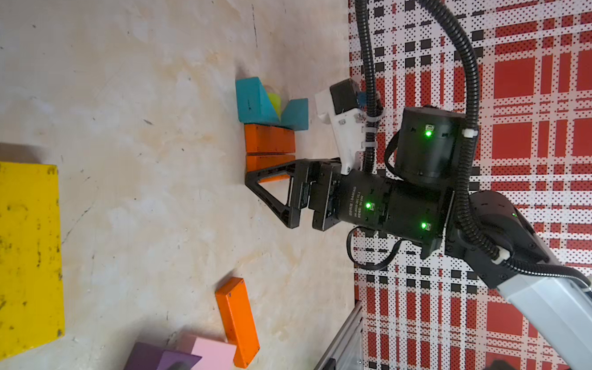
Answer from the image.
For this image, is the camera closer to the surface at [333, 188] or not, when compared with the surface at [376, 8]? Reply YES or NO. YES.
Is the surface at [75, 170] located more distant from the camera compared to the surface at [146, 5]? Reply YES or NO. NO.
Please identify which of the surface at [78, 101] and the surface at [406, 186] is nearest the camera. The surface at [78, 101].
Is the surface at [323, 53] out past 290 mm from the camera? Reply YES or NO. YES.
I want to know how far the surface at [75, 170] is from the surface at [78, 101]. 39 mm.
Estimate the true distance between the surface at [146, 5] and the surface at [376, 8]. 564 mm.
